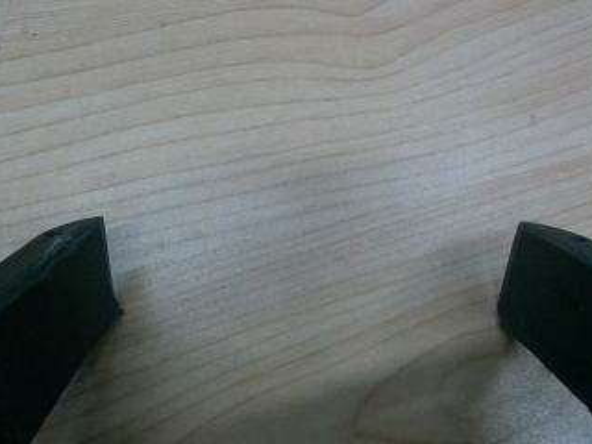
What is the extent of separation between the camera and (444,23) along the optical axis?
14.1cm

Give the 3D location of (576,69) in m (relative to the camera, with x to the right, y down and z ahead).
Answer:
(0.090, -0.049, 0.135)

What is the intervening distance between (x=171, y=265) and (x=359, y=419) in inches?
2.21

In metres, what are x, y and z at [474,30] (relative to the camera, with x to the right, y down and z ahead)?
(0.060, -0.065, 0.140)

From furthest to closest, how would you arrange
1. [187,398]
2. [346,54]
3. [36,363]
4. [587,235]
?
[346,54], [587,235], [187,398], [36,363]

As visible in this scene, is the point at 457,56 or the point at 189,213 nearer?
the point at 189,213

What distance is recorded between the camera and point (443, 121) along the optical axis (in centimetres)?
12.3

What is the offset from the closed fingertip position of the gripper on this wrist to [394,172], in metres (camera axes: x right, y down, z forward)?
(0.026, -0.021, 0.000)

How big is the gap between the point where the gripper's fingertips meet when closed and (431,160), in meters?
0.045

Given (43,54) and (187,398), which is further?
(43,54)

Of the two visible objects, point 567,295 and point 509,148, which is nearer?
point 567,295

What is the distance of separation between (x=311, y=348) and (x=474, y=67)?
10.3 cm

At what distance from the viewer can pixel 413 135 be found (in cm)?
12.0

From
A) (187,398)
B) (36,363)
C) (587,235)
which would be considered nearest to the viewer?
(36,363)

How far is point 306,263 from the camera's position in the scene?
10.1cm

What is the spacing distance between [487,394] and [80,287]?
3.46 inches

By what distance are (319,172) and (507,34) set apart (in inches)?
3.40

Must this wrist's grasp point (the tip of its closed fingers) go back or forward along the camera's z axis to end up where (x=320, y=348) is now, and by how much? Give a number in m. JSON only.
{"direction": "back", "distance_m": 0.021}

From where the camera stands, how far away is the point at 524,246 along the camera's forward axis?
0.080 meters

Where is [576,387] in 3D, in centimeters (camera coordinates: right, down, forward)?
(4.7, 2.8, 7.0)

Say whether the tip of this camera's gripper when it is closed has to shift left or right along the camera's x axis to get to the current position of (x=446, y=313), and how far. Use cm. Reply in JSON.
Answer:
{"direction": "right", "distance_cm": 3.4}

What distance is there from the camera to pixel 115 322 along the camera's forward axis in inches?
3.63

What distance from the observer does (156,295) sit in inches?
3.75

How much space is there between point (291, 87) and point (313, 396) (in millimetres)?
88

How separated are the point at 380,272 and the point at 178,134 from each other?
0.068 metres

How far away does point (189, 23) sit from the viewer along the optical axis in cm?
13.4

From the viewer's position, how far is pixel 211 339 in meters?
0.092
